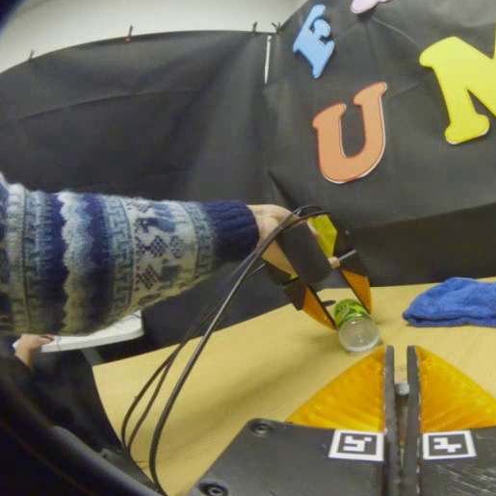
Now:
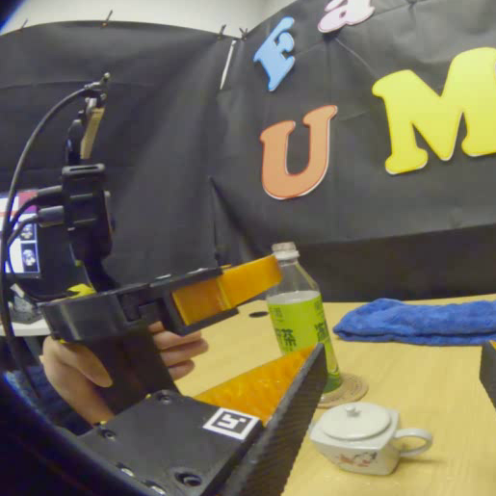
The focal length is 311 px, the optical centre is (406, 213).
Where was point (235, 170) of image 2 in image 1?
[291, 160]
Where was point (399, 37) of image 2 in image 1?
[436, 6]
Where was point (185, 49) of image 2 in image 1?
[220, 50]
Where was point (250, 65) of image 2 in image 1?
[291, 55]
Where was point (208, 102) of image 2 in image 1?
[255, 97]
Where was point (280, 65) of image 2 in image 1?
[321, 51]
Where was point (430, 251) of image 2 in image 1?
out of view
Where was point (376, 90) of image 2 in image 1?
[423, 60]
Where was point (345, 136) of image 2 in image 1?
[398, 111]
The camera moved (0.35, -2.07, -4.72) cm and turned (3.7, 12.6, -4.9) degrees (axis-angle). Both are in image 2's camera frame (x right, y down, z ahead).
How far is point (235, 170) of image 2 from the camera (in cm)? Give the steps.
In image 1: (291, 160)
Lens distortion: too large to triangulate
Depth ≈ 102.2 cm
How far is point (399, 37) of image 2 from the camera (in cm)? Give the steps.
In image 1: (436, 6)
Lens distortion: too large to triangulate
Depth ≈ 79.4 cm
